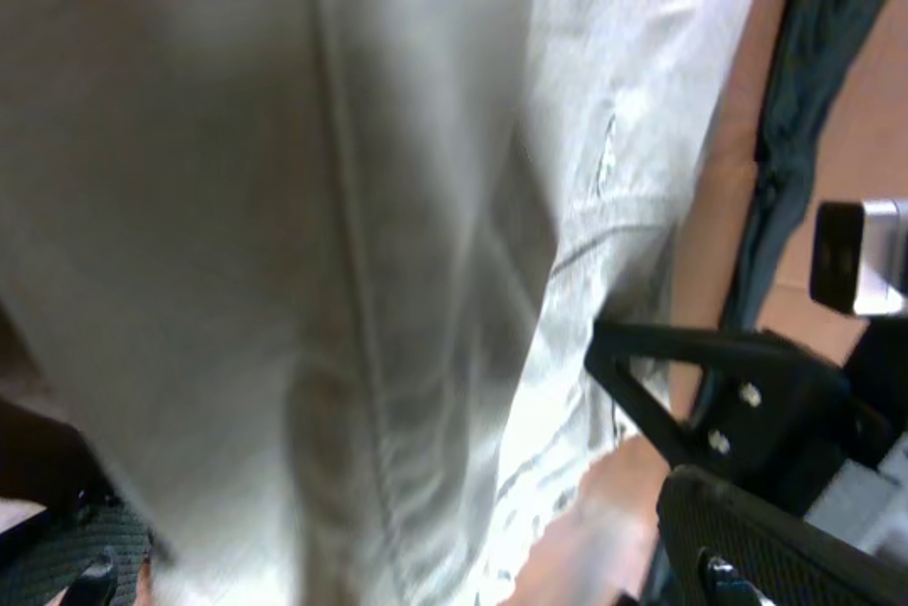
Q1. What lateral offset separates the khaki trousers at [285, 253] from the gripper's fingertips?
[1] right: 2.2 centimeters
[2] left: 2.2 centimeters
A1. 2

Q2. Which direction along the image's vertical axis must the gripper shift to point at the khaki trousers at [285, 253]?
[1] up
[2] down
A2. 1

